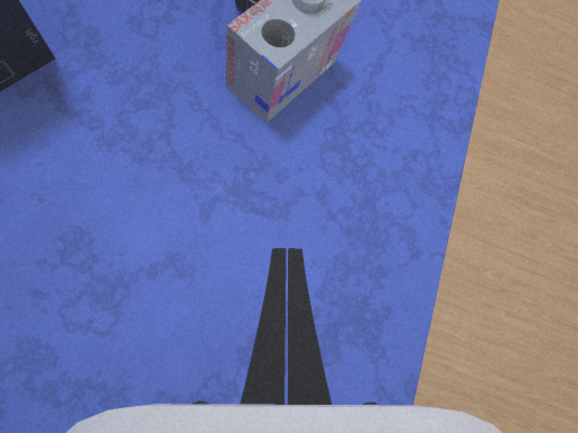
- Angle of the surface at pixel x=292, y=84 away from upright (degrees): 0
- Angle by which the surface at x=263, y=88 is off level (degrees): 90
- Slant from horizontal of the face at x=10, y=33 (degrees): 90
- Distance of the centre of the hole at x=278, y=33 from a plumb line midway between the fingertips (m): 0.15
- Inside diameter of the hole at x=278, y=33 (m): 0.02
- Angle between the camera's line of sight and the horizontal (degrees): 72
